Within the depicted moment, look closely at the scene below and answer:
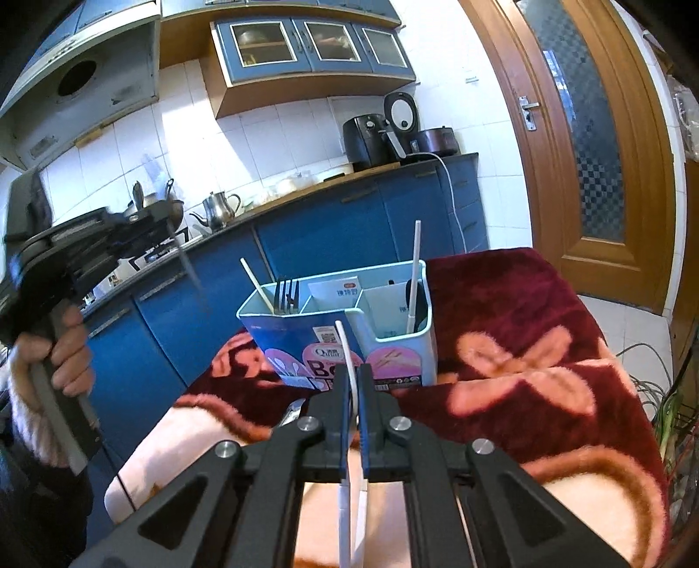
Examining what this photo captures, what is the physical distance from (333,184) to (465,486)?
81.7 cm

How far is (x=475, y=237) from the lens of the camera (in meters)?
1.338

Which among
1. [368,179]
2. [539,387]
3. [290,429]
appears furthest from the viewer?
[368,179]

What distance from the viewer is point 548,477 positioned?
117 mm

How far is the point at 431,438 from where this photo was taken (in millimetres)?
71

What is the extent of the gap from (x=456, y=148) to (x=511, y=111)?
397 mm

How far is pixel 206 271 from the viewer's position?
621 millimetres

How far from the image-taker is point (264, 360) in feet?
1.287

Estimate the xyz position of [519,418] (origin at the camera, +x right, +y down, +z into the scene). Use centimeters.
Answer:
(13.7, 9.4, 17.2)

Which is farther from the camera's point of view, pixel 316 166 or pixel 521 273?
pixel 316 166

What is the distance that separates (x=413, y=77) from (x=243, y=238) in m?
1.396

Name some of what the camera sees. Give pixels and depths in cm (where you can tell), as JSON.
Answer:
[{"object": "dark red floral blanket", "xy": [524, 332], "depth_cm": 25.9}, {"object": "blue utensil box", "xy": [350, 332]}]

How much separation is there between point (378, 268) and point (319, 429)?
0.200 meters

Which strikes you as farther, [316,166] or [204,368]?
[316,166]

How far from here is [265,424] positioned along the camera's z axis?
0.838 feet

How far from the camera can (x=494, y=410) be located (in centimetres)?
18.9

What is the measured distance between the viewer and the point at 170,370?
23.56 inches

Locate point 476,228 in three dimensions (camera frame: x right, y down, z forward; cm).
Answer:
(69.6, -41.4, 132.4)
